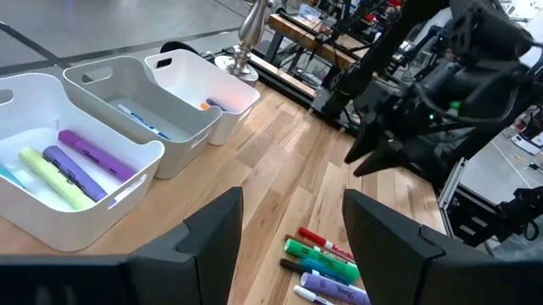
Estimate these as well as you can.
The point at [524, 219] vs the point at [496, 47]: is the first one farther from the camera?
Yes.
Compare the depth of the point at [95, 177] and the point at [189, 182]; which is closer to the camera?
It's the point at [95, 177].
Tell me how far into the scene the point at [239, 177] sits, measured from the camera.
That's 47.4 centimeters.
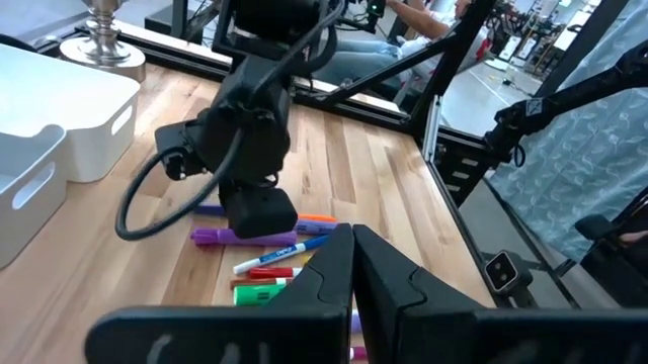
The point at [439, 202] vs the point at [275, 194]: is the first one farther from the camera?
Yes.
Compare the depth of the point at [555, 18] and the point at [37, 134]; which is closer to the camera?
It's the point at [37, 134].
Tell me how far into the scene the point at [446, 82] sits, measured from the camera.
That's 70.0 centimeters.
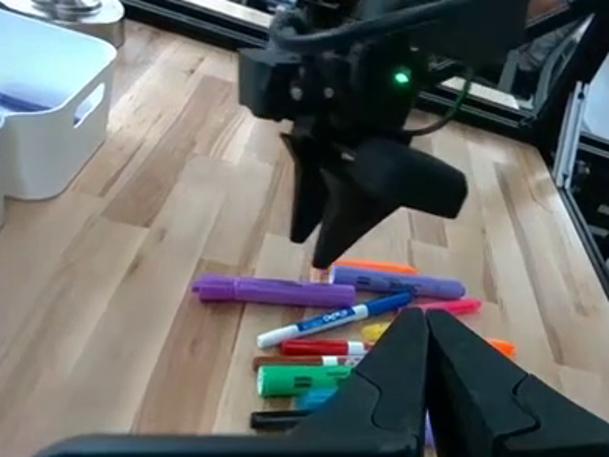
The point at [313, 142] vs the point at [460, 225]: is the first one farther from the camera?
No.
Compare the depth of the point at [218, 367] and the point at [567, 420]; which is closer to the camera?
It's the point at [567, 420].
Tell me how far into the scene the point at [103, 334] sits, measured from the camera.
That's 34.3 centimeters.
